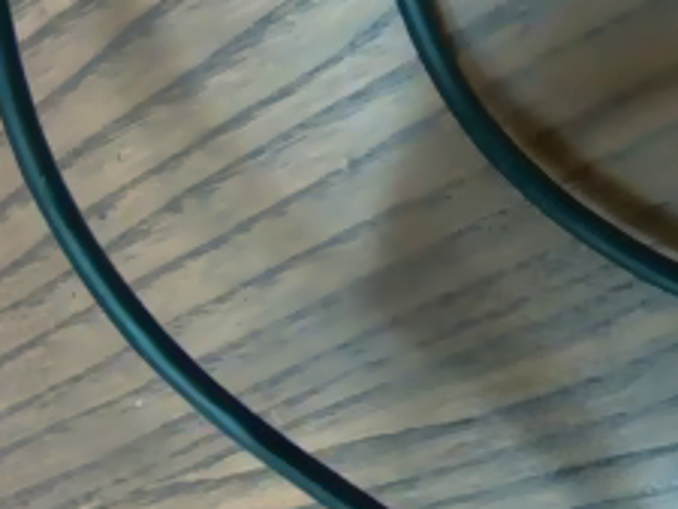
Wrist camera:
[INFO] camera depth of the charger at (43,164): 0.143 meters
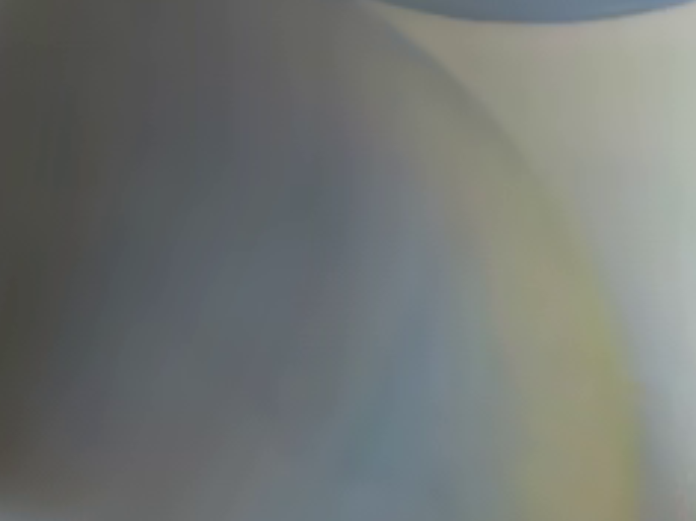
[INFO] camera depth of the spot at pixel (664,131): 0.071 meters
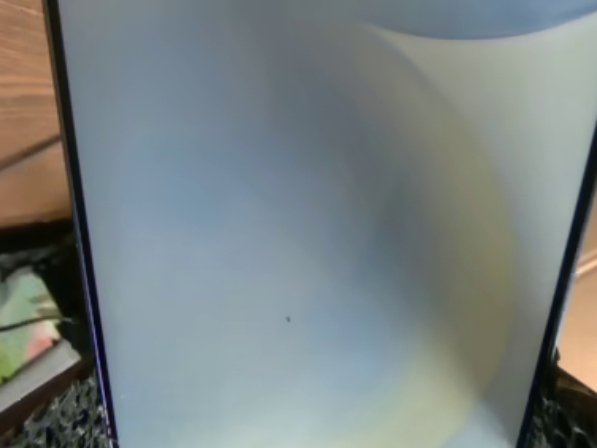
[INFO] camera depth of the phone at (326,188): 0.074 meters
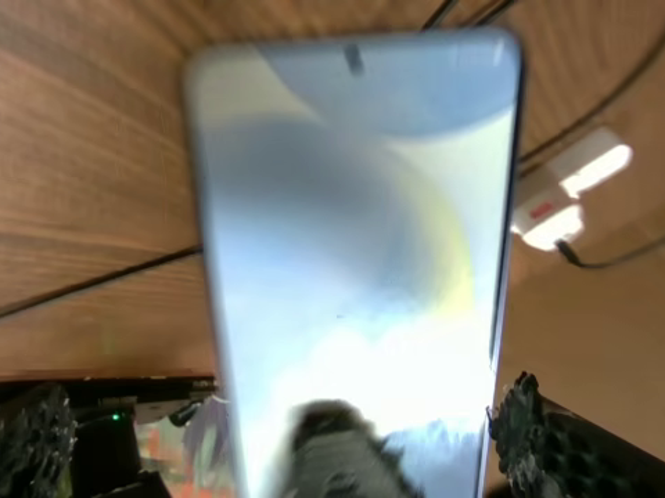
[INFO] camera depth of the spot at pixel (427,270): 0.113 meters
